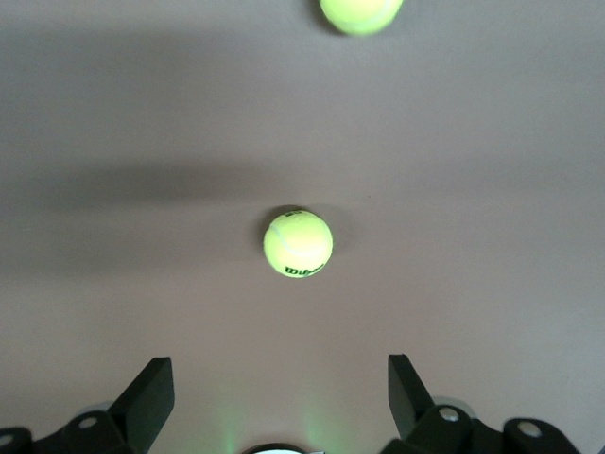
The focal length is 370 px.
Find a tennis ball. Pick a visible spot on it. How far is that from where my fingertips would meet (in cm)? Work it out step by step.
Where the fingertips would meet: pixel (280, 361), depth ≈ 16.4 cm
Tennis ball: pixel (297, 243), depth ≈ 34.7 cm
Forward = object depth - fingertip depth = 34.7 - 16.4 = 18.3 cm
Right of the fingertips ≈ 0.4 cm
Down from the fingertips ≈ -4.6 cm
Distance = sqrt(forward^2 + right^2 + down^2) = sqrt(18.3^2 + 0.4^2 + (-4.6)^2) = 18.9 cm
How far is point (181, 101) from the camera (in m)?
0.321
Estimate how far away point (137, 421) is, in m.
0.118
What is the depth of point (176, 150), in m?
0.343
